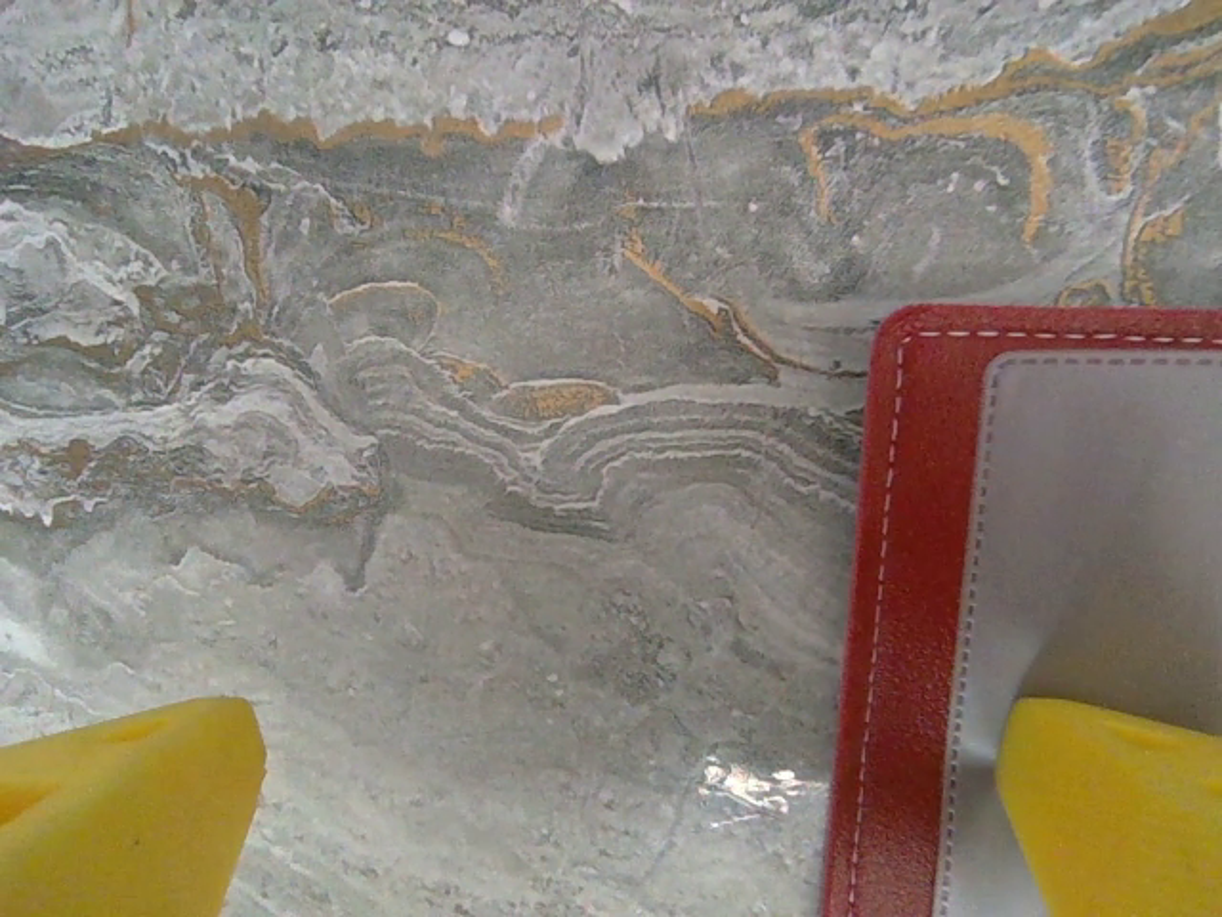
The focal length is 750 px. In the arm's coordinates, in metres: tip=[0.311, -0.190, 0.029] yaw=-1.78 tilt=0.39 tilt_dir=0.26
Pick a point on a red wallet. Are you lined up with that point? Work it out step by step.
Red wallet: pixel (1037, 438)
Where the gripper would land: (648, 696)
Gap right in the picture ~ 0.047 m
Gap up in the picture ~ 0.039 m
Picture right, in the arm's axes = (cos(yaw), sin(yaw)) = (cos(-1.78), sin(-1.78)) = (-0.208, -0.978)
Picture up, in the arm's axes = (-sin(yaw), cos(yaw)) = (0.978, -0.208)
Move = gap right * picture right + gap up * picture up = 0.047 * (-0.208, -0.978) + 0.039 * (0.978, -0.208) = (0.028, -0.054) m
New position = tip + move = (0.311, -0.190) + (0.028, -0.054) = (0.339, -0.244) m
Distance to move = sqrt(0.028**2 + (-0.054)**2) = 0.061 m
Lined up (within 0.02 m)? 0.061 >= 0.02, so no
